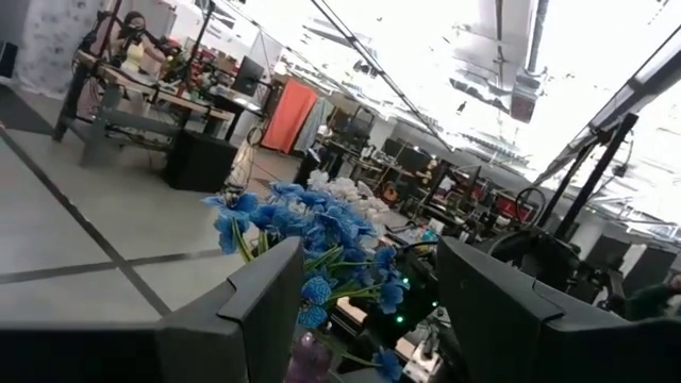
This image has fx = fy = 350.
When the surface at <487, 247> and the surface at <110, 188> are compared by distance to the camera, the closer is the surface at <487, 247>.
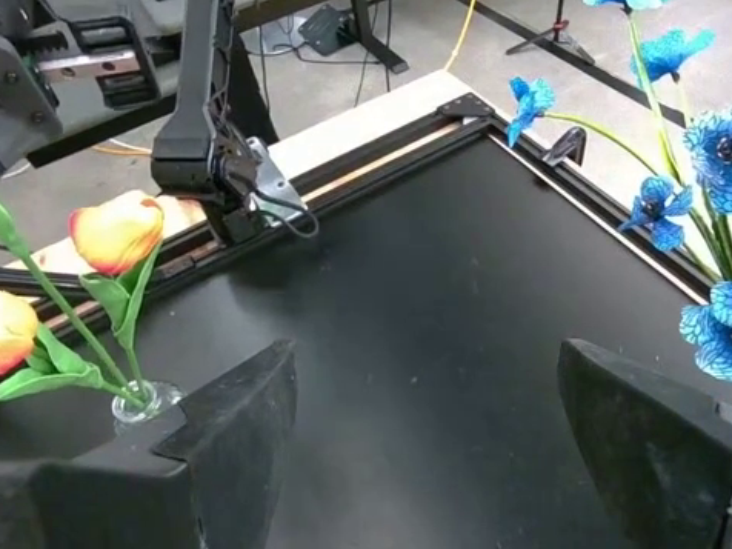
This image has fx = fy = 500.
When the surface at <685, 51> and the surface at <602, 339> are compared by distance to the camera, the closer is the surface at <685, 51>.
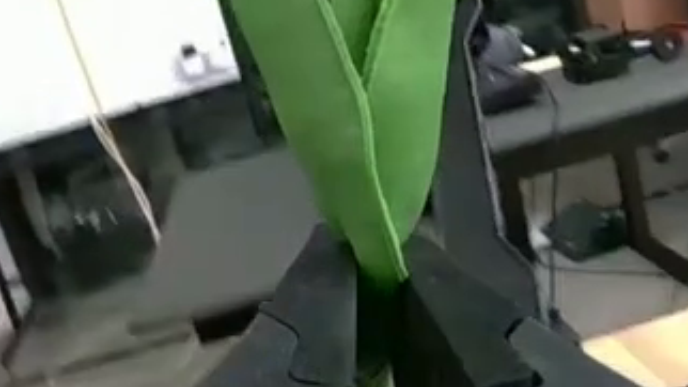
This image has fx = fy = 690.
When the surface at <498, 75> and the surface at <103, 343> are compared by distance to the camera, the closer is the surface at <498, 75>.
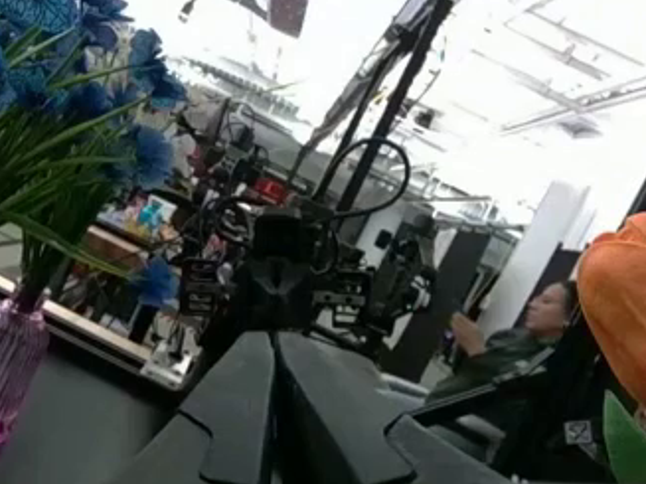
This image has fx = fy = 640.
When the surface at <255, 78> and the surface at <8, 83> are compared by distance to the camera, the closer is the surface at <8, 83>.
